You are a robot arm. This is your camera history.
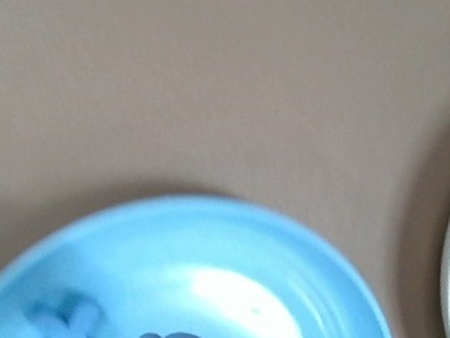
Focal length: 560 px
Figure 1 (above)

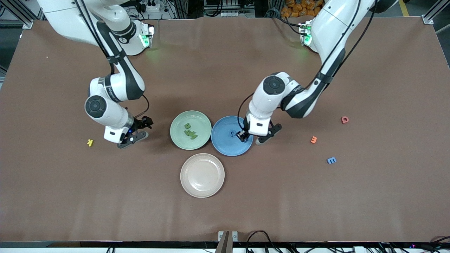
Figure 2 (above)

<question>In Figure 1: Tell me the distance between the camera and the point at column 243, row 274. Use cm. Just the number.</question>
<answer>23.6</answer>
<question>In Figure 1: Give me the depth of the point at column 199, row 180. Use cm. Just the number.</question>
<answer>24.0</answer>
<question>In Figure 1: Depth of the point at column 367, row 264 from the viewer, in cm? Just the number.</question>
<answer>26.8</answer>
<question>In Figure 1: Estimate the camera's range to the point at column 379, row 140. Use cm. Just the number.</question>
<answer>26.5</answer>
